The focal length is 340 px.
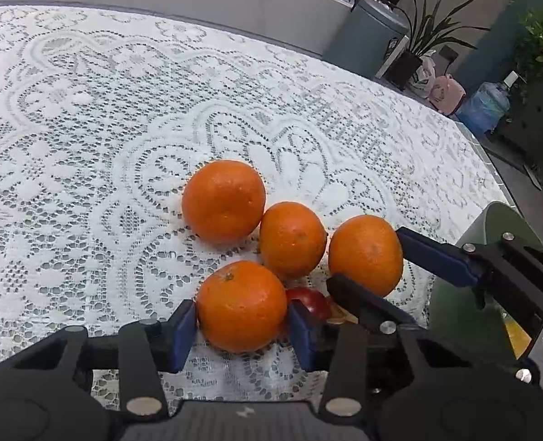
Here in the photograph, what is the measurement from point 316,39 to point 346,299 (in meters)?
1.565

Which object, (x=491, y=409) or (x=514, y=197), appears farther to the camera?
(x=514, y=197)

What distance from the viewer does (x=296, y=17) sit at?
1.317 m

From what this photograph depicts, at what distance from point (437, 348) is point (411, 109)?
0.484 meters

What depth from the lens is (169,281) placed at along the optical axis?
0.569 feet

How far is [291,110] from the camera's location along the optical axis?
0.320m

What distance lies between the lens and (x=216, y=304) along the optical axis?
0.144 meters

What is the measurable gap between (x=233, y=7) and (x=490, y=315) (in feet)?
4.752

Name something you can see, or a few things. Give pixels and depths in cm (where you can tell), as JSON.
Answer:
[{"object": "round orange tangerine", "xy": [241, 307], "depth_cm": 14.2}, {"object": "white lace tablecloth", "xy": [38, 142]}]

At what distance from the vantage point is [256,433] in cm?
4.9

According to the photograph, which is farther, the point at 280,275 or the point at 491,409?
the point at 280,275

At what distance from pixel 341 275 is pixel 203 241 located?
8.2cm

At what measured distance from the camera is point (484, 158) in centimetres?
55.9

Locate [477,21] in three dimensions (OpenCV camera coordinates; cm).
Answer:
(138.3, -130.0, 163.7)

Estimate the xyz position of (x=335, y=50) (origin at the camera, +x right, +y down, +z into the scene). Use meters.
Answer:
(0.298, -0.763, 1.376)

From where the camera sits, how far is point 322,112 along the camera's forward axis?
346 mm

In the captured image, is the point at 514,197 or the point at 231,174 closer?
the point at 231,174

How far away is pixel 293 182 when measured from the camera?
0.854ft
